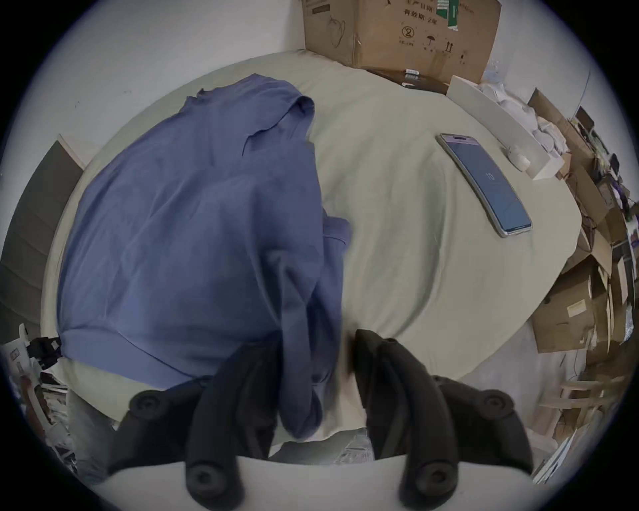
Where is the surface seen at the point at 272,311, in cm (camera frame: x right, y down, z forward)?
(-2.9, 3.5, 11.1)

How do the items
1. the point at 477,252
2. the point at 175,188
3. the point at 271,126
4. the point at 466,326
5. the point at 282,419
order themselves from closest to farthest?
the point at 282,419 → the point at 466,326 → the point at 477,252 → the point at 175,188 → the point at 271,126

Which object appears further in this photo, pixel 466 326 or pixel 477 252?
pixel 477 252

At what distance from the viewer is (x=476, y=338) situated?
0.341 ft

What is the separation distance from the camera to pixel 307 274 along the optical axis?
0.117 meters

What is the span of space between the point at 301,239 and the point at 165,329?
128 millimetres

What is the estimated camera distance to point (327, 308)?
0.114 meters

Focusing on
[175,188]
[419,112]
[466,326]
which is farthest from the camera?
[419,112]

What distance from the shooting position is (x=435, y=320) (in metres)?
0.110

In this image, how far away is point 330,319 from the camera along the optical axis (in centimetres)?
11.2

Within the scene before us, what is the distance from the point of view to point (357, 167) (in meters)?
0.161

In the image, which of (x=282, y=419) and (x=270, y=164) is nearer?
(x=282, y=419)

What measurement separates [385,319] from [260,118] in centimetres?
26.3

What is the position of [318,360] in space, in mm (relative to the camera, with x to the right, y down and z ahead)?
(-1, 63, 103)

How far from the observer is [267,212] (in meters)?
0.133

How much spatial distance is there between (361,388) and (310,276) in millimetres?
76

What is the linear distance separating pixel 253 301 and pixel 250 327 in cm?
1.7

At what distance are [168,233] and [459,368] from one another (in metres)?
0.262

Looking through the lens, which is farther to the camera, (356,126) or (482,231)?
(356,126)

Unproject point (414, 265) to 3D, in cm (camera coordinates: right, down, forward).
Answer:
(6.8, 0.7, 12.5)

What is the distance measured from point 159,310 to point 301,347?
0.384ft

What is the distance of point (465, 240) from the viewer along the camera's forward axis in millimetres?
133

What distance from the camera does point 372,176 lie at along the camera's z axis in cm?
15.7
